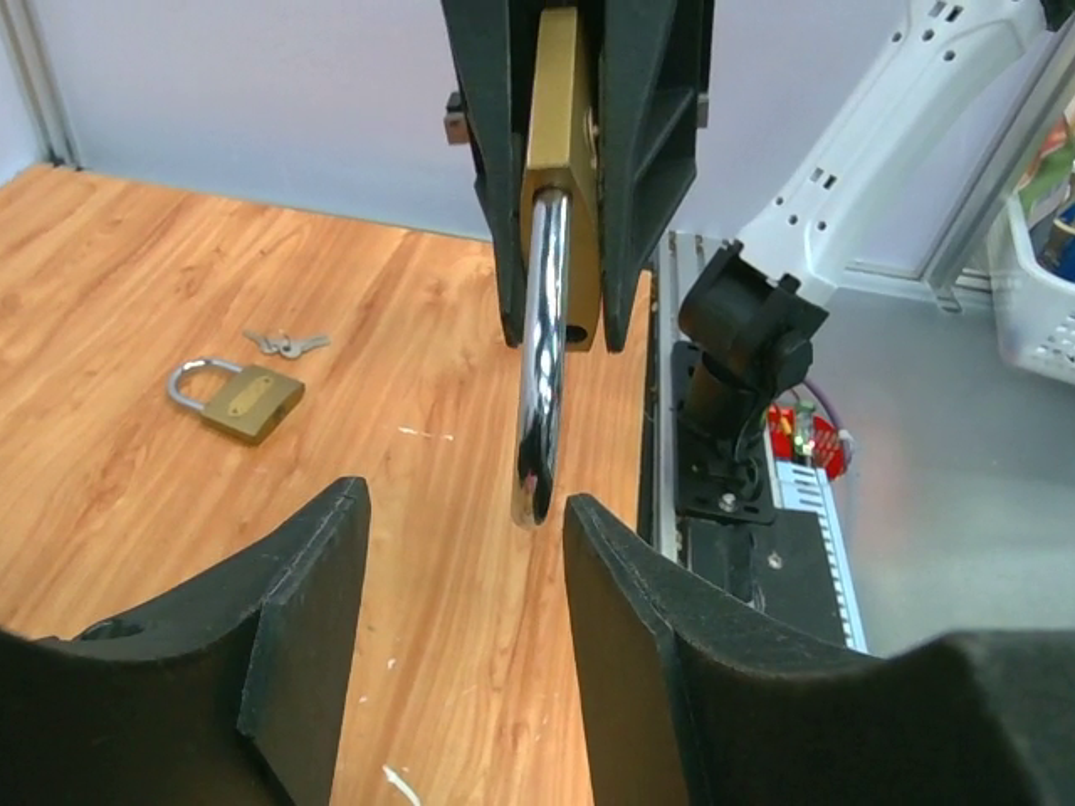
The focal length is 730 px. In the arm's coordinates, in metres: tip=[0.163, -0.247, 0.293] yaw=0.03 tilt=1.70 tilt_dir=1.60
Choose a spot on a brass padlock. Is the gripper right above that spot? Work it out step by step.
Brass padlock: pixel (247, 407)
Going straight down, the gripper lands: below the picture
Gap right in the picture ≈ -0.159 m
Gap up in the picture ≈ 0.302 m
Picture right, in the arm's axes = (cos(yaw), sin(yaw)) = (cos(0.03), sin(0.03)) = (1.000, 0.030)
Picture up, in the arm's axes = (-sin(yaw), cos(yaw)) = (-0.030, 1.000)
Move = gap right × picture right + gap up × picture up = -0.159 × (1.000, 0.030) + 0.302 × (-0.030, 1.000) = (-0.168, 0.297) m
Goal = tip + move = (0.163, -0.247) + (-0.168, 0.297) = (-0.005, 0.050) m
Distance to move = √((-0.168)² + 0.297²) = 0.341 m
Lined up (within 0.02 m)? 0.341 ≥ 0.02, so no
